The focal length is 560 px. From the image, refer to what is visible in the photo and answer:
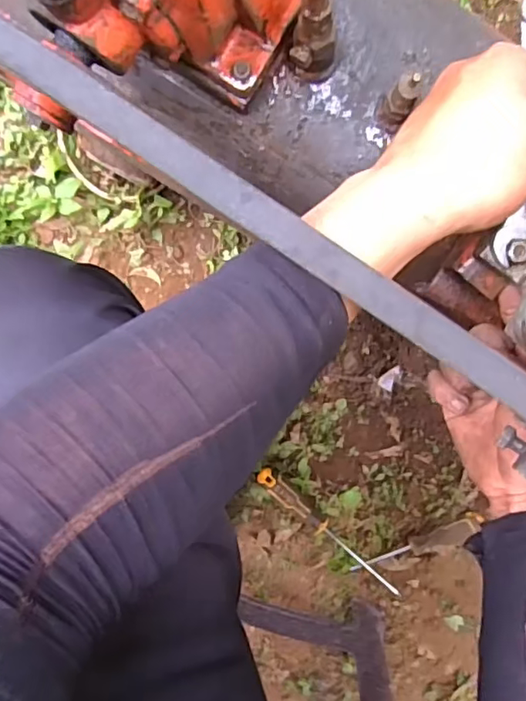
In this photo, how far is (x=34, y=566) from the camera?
0.603ft

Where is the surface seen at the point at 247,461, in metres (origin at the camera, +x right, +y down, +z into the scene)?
(-0.006, 0.048, 0.239)

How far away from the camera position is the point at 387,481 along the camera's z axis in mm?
705

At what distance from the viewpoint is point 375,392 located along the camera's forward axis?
68.0 centimetres

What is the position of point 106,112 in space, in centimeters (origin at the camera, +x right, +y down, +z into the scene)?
(-6.2, -9.3, 22.1)

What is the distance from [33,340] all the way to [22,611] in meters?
0.113

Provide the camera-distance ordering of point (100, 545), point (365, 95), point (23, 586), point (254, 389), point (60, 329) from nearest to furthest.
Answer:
point (23, 586) < point (100, 545) < point (254, 389) < point (60, 329) < point (365, 95)

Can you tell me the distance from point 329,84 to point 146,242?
14.05 inches

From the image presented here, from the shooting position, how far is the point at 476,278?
13.79 inches

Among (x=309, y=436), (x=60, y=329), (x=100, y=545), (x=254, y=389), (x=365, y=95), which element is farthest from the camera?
(x=309, y=436)

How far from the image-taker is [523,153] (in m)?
0.259

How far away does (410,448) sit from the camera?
2.314 feet

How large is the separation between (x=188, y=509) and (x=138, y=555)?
2.6cm

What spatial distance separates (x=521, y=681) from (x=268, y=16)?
40.9 cm

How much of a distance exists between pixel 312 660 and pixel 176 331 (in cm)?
68.7

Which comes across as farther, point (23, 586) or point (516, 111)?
point (516, 111)

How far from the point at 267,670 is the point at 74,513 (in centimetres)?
68.6

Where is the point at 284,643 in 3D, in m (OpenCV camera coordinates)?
(0.029, 0.401, 0.753)

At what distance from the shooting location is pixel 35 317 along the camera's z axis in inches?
9.81

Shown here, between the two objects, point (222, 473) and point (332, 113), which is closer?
point (222, 473)

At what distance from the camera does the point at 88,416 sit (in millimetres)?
198

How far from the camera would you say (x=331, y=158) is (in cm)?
38.5

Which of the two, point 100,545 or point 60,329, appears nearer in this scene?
point 100,545
